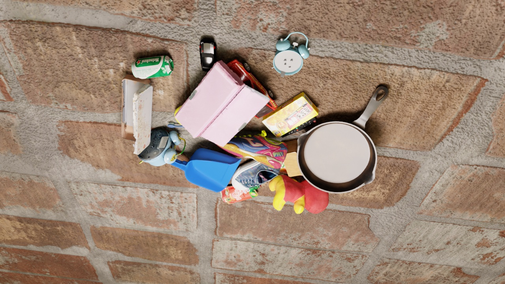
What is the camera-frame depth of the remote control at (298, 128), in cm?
109.0
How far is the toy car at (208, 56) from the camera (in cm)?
92.3
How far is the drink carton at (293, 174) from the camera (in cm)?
122.0
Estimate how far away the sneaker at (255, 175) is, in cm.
120.1
